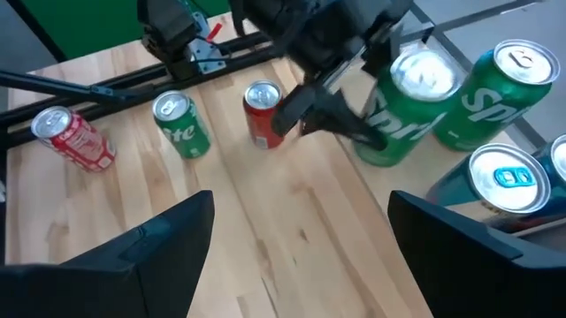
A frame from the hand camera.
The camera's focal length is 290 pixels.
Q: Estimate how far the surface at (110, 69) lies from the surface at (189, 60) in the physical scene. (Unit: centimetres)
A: Best guess: 21 cm.
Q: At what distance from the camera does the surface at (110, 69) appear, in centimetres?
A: About 62 cm.
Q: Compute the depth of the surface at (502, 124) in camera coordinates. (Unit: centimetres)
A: Estimated at 29 cm.
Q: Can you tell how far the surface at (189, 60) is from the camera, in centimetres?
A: Roughly 55 cm from the viewpoint.
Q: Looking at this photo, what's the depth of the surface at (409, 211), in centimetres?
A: Close to 9 cm.
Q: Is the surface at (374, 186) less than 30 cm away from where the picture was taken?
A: no
